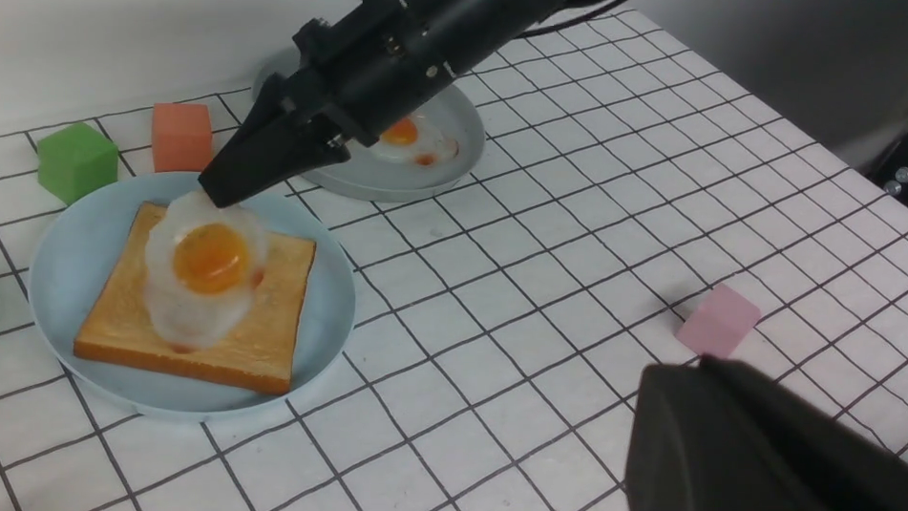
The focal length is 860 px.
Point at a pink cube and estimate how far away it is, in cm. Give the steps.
Location: (713, 331)
Edges: (696, 353), (742, 296)
Size in the image = sqrt((742 - 696)**2 + (353 - 296)**2) = 73 px
True size ~ 5.0 cm
Depth = focal length * true size / size in the image = 860 * 5.0 / 73 = 58.9 cm
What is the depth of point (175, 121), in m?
0.584
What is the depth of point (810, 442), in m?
0.096
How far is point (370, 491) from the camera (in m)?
0.456
